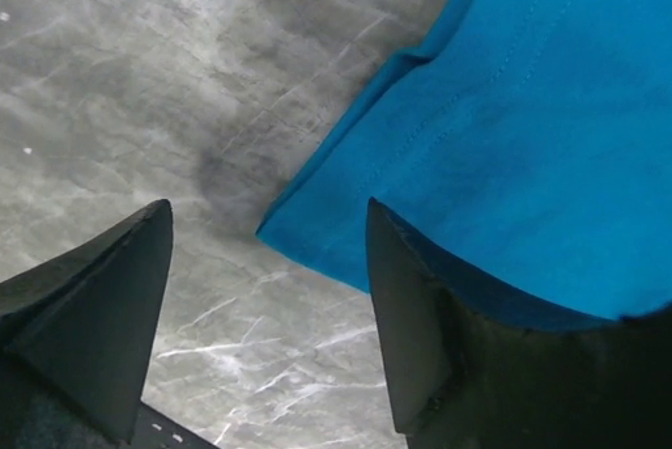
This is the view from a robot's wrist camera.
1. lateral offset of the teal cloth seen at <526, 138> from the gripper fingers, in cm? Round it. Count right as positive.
7
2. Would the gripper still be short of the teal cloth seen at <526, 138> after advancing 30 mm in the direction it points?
No.
